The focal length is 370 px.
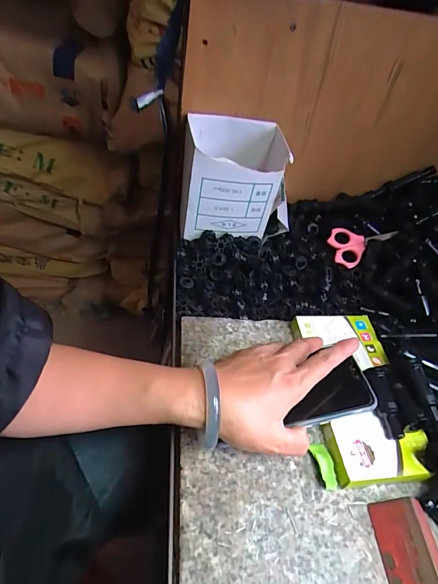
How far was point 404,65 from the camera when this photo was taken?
0.451 meters

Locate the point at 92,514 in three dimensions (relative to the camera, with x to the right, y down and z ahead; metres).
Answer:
(-0.142, 0.251, 0.417)

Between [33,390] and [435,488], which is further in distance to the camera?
[435,488]

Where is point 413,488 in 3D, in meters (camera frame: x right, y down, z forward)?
(0.176, 0.178, 0.335)

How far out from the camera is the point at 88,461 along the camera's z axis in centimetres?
42.7

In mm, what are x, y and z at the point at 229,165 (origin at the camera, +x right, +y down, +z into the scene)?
(13, -150, 437)

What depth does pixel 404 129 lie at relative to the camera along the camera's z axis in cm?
52.1

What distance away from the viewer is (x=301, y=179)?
570mm

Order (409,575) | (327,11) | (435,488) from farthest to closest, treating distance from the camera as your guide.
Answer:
1. (327,11)
2. (435,488)
3. (409,575)

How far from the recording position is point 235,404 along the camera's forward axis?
28.4cm

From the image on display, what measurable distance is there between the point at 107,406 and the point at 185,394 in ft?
0.198

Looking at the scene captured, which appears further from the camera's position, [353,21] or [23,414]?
[353,21]

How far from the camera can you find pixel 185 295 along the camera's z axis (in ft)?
1.523

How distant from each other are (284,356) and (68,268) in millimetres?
1155

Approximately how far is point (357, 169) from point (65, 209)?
32.99 inches

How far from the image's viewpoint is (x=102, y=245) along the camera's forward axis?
48.81 inches

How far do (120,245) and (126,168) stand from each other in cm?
32.1

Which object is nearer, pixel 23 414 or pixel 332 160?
pixel 23 414

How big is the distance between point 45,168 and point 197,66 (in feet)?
2.367

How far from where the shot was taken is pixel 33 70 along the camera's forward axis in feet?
2.603

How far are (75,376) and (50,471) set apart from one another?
0.191 m

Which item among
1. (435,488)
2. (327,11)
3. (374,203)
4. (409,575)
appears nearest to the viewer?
(409,575)

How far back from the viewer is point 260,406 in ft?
0.945
